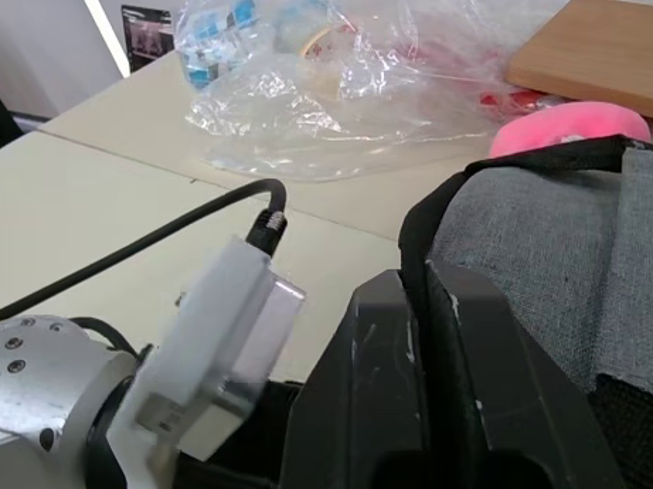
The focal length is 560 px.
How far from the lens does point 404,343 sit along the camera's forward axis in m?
0.068

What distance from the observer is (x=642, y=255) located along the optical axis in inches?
4.29

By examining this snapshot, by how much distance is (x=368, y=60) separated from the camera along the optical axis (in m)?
0.446

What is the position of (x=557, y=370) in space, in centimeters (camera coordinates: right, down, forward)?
(2.7, 1.5, 6.4)

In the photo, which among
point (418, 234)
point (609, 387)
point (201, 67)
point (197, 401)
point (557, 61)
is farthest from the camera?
point (201, 67)

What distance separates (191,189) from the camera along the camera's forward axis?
49.5 centimetres

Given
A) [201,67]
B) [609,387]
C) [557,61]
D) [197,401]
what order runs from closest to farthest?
[609,387], [197,401], [557,61], [201,67]

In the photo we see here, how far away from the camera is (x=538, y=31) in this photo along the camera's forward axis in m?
0.456

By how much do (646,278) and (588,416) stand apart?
5.7cm

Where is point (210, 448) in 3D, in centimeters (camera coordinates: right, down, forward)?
(-3.3, 5.8, 16.1)

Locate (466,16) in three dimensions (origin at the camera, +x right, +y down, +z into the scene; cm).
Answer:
(11.5, -18.8, 45.1)

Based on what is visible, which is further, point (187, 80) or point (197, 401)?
point (187, 80)

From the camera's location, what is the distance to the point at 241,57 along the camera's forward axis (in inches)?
24.09

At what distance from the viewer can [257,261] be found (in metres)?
0.152

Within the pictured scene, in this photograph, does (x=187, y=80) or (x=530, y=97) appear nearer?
(x=530, y=97)

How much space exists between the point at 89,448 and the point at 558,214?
16.5cm

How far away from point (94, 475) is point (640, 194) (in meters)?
0.186

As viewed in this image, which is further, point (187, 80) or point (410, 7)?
point (187, 80)

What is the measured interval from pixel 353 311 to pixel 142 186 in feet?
1.577

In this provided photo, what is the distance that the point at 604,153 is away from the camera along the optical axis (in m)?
0.151

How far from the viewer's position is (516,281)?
0.354 feet

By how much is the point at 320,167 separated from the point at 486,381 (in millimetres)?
401

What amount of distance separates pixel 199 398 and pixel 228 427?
1.6 cm
